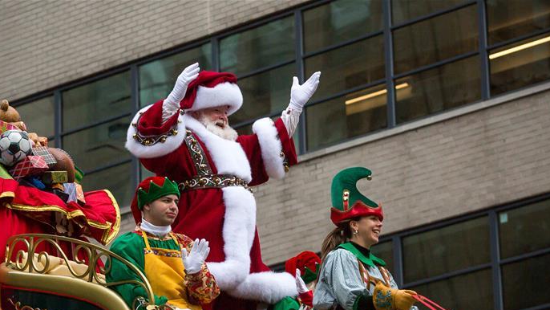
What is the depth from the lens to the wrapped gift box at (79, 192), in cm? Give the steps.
Edge pixels: (76, 182), (81, 202)
Actual size across the view ≈ 15.7 cm
Size in the image = sqrt((81 - 76)^2 + (202 - 182)^2) = 21 px
Focal length ≈ 1590 px
Distance from the camera = focal length * actual size / size in the image = 1590 * 15.7 / 21 = 1188.7 cm
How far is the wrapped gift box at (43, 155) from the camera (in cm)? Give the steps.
Edge pixels: (35, 146), (55, 166)
Actual size across the view ≈ 21.2 cm
Size in the image = sqrt((55 - 35)^2 + (166 - 146)^2) = 28 px
Distance from the camera = focal length * actual size / size in the image = 1590 * 21.2 / 28 = 1203.9 cm
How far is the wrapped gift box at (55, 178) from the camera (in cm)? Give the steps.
Edge pixels: (41, 177), (67, 177)
Actual size across the view ≈ 19.7 cm
Size in the image = 67 - 41 = 26 px
Distance from the camera = focal length * actual size / size in the image = 1590 * 19.7 / 26 = 1204.7 cm
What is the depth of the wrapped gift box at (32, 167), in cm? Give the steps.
Edge pixels: (12, 175), (45, 160)
Actual size across the view ≈ 26.8 cm
Size in the image = sqrt((45 - 12)^2 + (175 - 160)^2) = 36 px
Distance from the camera = focal length * actual size / size in the image = 1590 * 26.8 / 36 = 1183.7 cm
